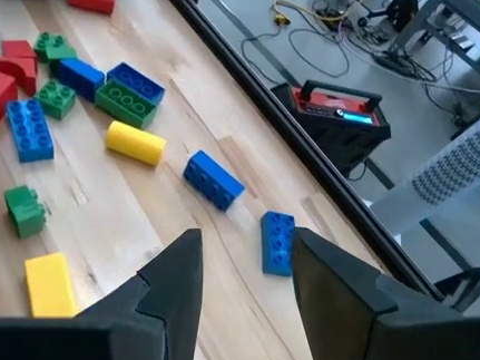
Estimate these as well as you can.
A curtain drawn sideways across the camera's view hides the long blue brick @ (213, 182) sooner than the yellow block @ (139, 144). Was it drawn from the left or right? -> Right.
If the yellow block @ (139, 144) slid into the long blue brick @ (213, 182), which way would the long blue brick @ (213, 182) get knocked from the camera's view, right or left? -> Right.
